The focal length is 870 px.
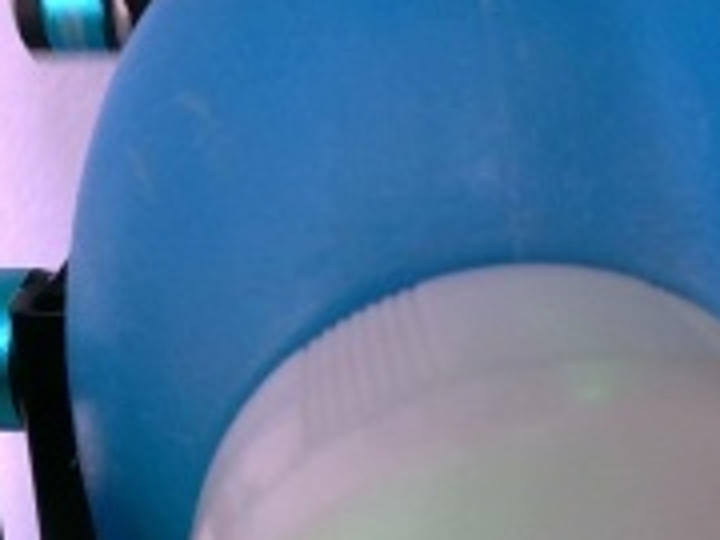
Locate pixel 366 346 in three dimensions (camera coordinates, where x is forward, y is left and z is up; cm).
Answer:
(6.9, 0.0, -0.6)

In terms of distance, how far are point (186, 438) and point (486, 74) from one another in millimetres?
43

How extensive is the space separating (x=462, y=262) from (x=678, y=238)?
0.02m

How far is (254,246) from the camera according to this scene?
0.08 metres

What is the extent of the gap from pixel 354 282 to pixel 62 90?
0.698 ft

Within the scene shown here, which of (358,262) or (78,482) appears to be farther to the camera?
(78,482)

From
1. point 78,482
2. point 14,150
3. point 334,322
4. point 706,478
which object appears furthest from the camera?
point 14,150

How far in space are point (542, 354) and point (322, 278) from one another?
0.073 ft

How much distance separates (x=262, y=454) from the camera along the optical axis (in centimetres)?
6.4

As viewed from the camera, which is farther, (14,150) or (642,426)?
(14,150)

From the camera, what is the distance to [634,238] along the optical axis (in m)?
0.08

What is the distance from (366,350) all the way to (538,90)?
2.9cm

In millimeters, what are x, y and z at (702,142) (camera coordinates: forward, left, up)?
(81, -32, 12)

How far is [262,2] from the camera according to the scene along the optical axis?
3.18 inches

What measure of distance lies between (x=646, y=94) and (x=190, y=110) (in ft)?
0.14

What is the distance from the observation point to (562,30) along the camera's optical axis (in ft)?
0.26

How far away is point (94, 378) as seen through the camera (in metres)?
0.09

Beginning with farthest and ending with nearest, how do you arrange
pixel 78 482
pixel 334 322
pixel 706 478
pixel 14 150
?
pixel 14 150, pixel 78 482, pixel 334 322, pixel 706 478

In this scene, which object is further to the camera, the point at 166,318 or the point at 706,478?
the point at 166,318

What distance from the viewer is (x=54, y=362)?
0.10 m

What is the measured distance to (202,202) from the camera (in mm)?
80

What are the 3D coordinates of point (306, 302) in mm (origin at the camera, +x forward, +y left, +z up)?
(76, 5, -3)

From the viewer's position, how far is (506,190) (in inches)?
2.99
